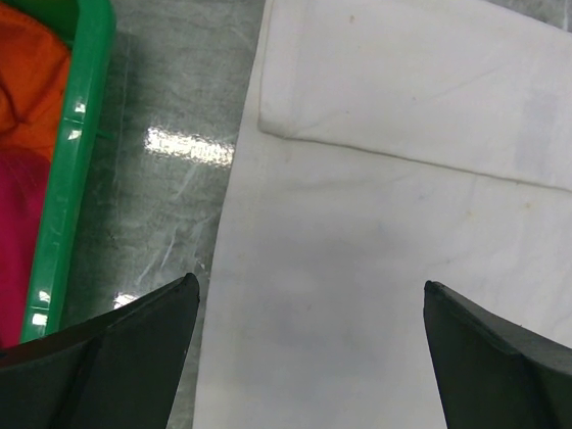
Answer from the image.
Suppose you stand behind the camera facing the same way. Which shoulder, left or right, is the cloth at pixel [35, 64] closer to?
left
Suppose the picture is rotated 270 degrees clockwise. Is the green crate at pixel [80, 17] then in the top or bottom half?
bottom
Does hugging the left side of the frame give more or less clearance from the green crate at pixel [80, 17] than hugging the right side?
less
